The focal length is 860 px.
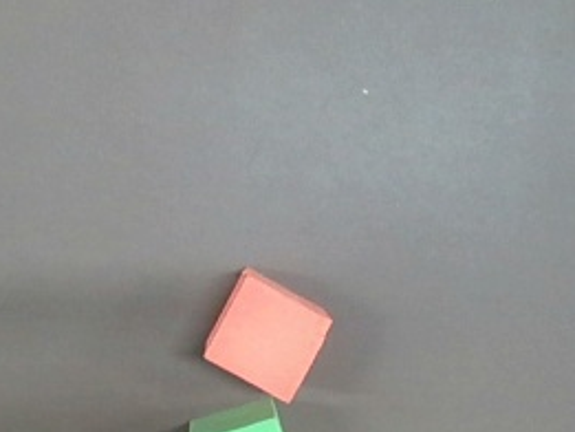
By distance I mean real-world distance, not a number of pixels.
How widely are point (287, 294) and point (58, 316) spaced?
0.536 feet

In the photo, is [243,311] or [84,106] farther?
[84,106]

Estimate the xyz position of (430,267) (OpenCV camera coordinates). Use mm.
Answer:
(96, 36, 586)

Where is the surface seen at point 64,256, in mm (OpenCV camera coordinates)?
(-152, 28, 574)

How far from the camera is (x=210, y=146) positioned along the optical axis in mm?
577

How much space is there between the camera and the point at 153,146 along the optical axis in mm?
575

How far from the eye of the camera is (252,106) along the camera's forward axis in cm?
57.8

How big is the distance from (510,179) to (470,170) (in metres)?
0.027

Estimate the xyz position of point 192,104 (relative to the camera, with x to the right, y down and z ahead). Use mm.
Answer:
(-64, -73, 576)

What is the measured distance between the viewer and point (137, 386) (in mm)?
579

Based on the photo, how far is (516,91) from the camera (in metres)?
0.585

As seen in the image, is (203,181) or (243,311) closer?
(243,311)

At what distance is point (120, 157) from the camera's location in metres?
0.574

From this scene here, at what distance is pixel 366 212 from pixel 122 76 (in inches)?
7.34

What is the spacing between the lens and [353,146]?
0.581 m

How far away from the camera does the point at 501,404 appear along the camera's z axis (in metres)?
0.591

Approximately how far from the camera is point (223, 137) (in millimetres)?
577

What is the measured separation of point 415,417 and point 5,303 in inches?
11.59

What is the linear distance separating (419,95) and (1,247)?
0.981ft

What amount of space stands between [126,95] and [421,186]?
0.206 meters
